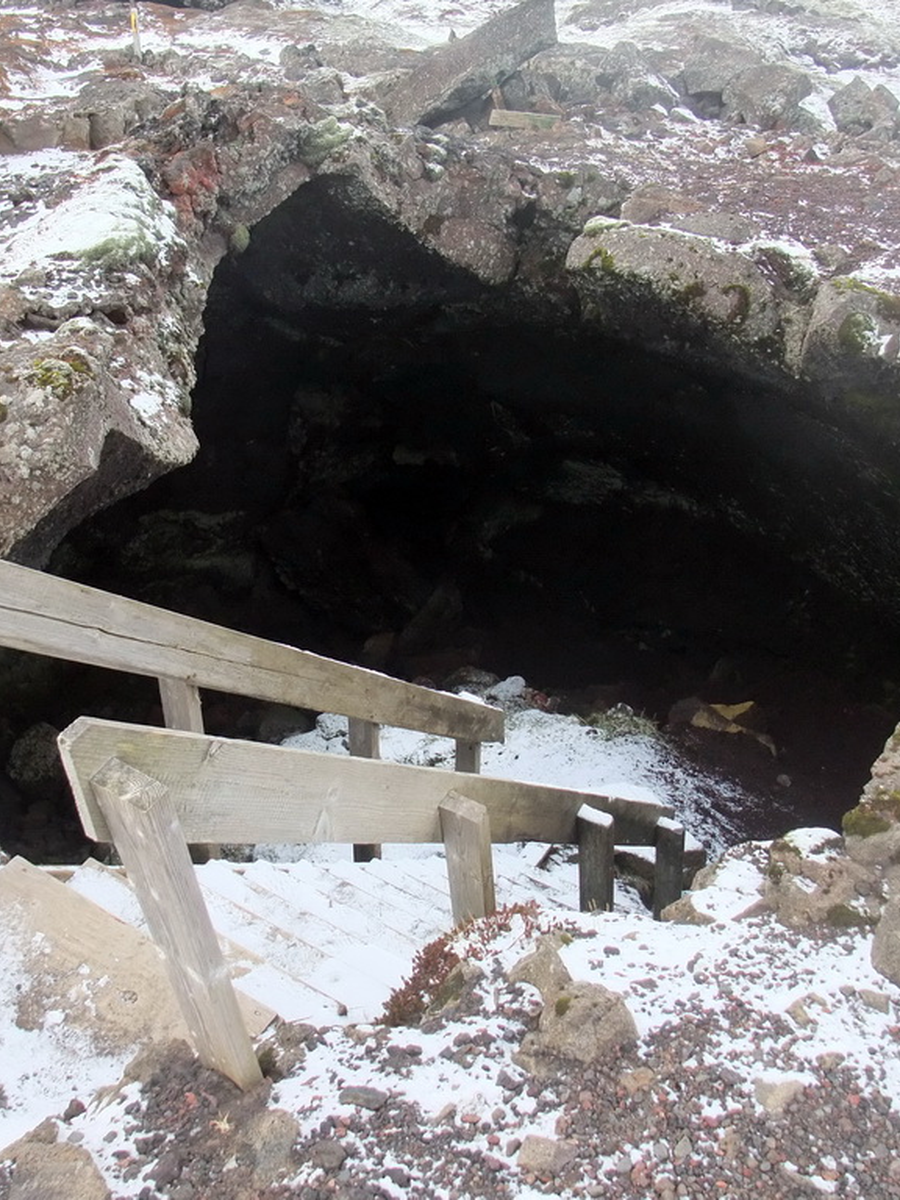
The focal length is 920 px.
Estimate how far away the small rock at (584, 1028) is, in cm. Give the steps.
Endpoints: (523, 1039), (637, 1039)
True size: about 27.7 cm
Size in pixels = 637 - 523 = 114 px
Distance from the camera = focal length * true size / size in pixels = 920 * 27.7 / 114 = 223.5 cm
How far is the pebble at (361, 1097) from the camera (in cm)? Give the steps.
Endpoints: (339, 1092), (388, 1103)
True size: about 11.3 cm
Size in pixels = sqrt((388 - 339)^2 + (1103 - 1092)^2) = 50 px
Distance from the camera = focal length * true size / size in pixels = 920 * 11.3 / 50 = 207.9 cm
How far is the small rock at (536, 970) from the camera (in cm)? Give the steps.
Endpoints: (551, 937), (511, 982)
True size: about 15.9 cm
Size in pixels = sqrt((551 - 511)^2 + (982 - 937)^2) = 60 px
Distance from the camera = focal length * true size / size in pixels = 920 * 15.9 / 60 = 243.8 cm
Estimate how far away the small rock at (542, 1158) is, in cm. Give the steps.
Endpoints: (517, 1155), (575, 1155)
True size: about 12.5 cm
Size in pixels = 575 - 517 = 58 px
Distance from the camera = focal length * true size / size in pixels = 920 * 12.5 / 58 = 198.3 cm
